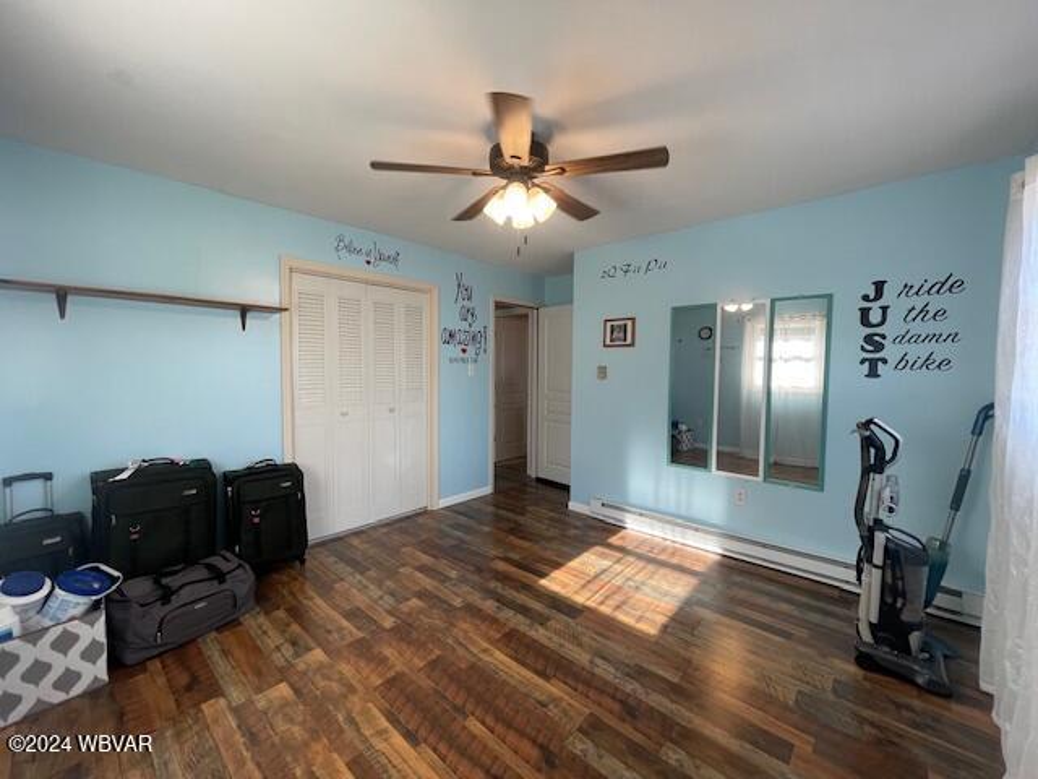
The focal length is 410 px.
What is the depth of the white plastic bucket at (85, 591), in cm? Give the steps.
Opposite edges: (39, 624), (115, 569)
Physical span ~ 40.7 cm
Span in the image = sqrt((115 - 39)**2 + (624 - 569)**2) = 94 px
Depth = focal length * physical span / span in the image = 410 * 40.7 / 94 = 177.5 cm
